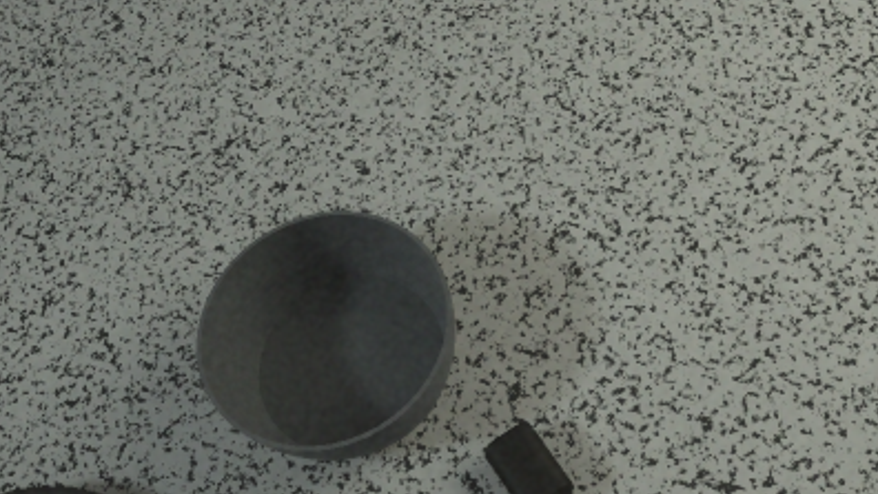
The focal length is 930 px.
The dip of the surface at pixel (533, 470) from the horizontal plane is 1 deg.
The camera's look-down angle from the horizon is 59 deg.
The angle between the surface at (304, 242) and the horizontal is 81 deg.
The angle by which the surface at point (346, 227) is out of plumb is 7 deg.
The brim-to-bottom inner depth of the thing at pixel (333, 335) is 2 in.
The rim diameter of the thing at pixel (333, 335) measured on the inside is 5 in.
